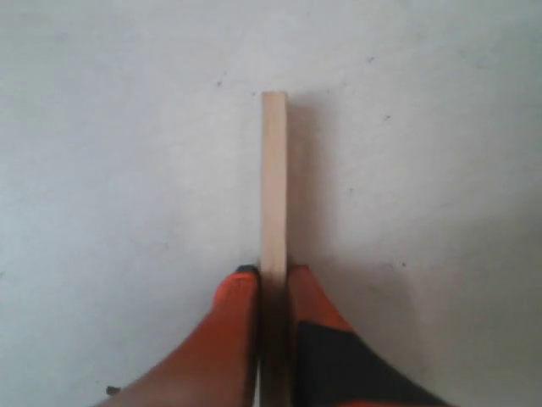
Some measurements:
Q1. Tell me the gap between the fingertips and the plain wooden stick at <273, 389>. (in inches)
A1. I'd put it at 1.0 in.

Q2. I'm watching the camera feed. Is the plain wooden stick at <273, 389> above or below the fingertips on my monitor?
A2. The plain wooden stick at <273, 389> appears below the fingertips in the camera image.

